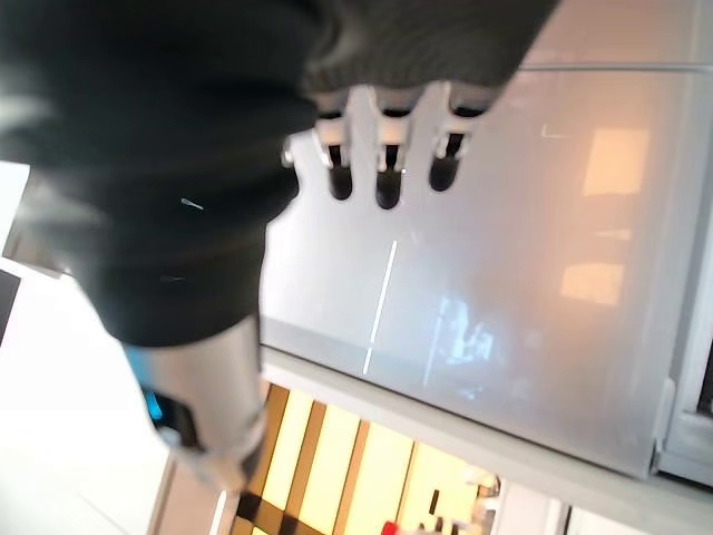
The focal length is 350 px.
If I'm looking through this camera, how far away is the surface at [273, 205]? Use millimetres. 65 millimetres.
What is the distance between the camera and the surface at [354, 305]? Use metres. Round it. 0.47 metres.
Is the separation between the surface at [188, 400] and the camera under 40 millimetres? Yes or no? No.
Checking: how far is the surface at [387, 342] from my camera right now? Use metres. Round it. 0.45 metres.
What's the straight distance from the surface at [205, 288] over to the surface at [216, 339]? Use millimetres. 13 millimetres.
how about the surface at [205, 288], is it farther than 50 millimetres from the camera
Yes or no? Yes.
